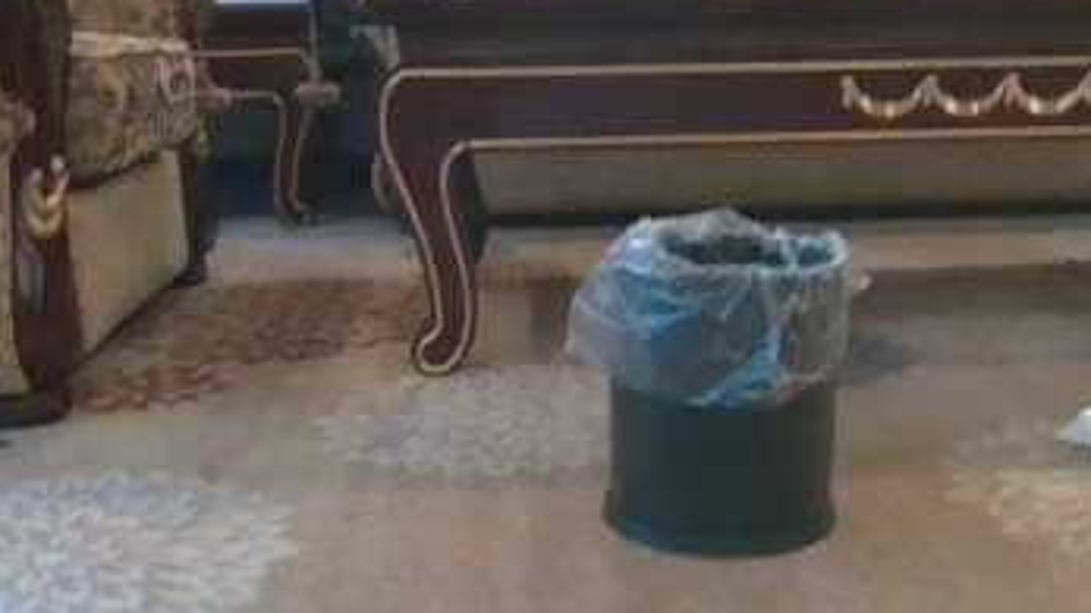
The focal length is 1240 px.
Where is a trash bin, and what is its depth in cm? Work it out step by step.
Location: (715, 319)
Endpoints: (611, 377), (834, 390)
Apparent size = √((834 − 611)² + (390 − 377)²) = 223 px
Real size ≈ 20.2 cm
Distance = focal length × real size / apparent size = 1240 × 20.2 / 223 = 112.3 cm
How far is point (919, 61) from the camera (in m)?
1.625
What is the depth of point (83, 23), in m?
2.083
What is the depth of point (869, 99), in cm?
164.1
